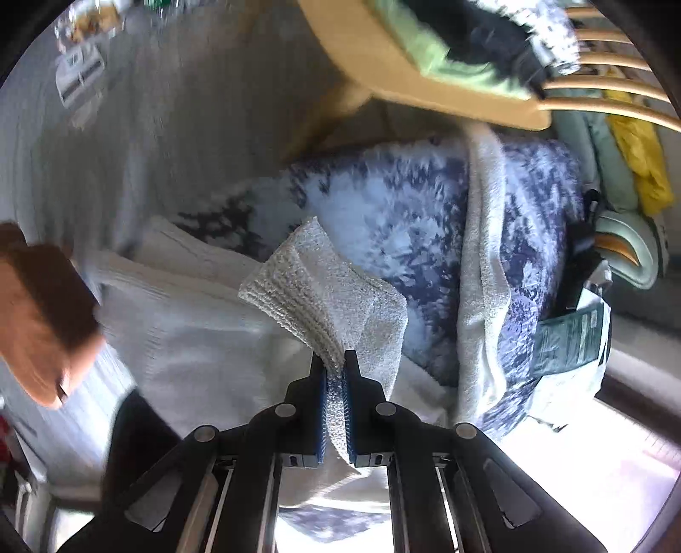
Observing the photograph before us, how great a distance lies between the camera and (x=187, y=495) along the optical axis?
0.047m

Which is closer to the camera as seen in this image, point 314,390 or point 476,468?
point 476,468

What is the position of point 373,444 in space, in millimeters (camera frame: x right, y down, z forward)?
(7, 39, 71)

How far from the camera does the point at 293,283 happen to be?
110 mm

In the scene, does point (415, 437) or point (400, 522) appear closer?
point (400, 522)

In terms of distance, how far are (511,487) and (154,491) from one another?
77mm

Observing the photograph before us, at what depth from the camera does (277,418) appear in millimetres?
73

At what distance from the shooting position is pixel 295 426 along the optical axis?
0.246 feet

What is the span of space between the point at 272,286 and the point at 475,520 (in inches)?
3.73

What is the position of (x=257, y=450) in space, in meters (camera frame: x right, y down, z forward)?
(-0.019, 0.036, 0.062)

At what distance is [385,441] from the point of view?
0.072m

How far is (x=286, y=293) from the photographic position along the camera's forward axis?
0.358 ft

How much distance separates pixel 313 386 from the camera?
89 millimetres

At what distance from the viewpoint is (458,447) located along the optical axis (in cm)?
6.2

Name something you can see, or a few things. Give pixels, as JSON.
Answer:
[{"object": "wooden chair", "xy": [409, 72]}, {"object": "blue-and-white patterned blanket", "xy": [404, 221]}, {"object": "white knit sweater", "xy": [204, 332]}, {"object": "printed plastic bag", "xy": [566, 340]}]

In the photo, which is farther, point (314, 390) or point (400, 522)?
point (314, 390)
